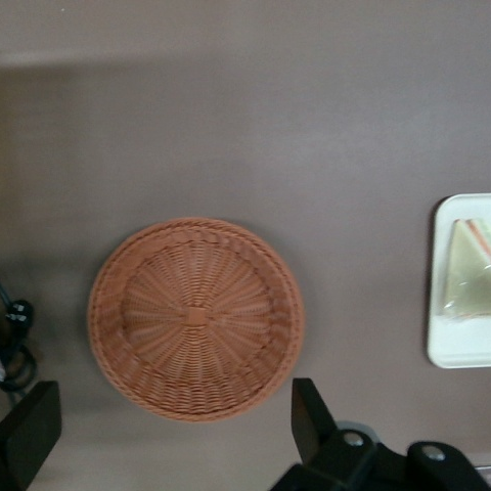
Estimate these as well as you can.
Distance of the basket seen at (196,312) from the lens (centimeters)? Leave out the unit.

58.4

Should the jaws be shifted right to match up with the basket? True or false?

False

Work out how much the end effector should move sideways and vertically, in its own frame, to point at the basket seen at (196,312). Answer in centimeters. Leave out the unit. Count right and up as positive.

[-3.1, -10.7]

